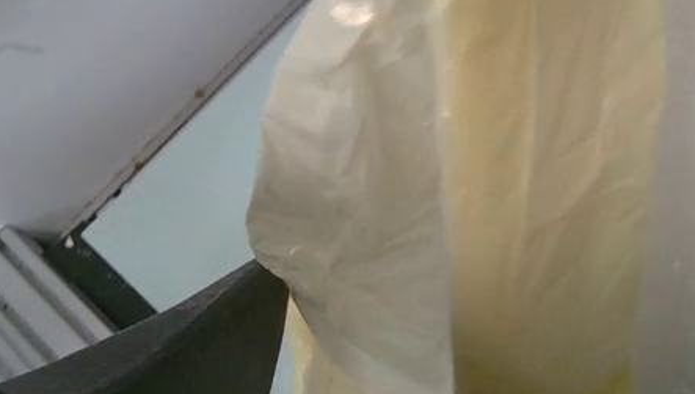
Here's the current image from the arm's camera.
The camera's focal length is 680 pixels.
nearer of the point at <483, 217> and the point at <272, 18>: point at <483, 217>
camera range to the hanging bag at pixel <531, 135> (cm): 8.9
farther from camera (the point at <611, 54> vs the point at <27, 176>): point at <27, 176>
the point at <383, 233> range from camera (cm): 11.7
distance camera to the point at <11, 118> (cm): 58.1
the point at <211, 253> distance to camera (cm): 57.8
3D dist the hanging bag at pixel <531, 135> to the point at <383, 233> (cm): 3.6
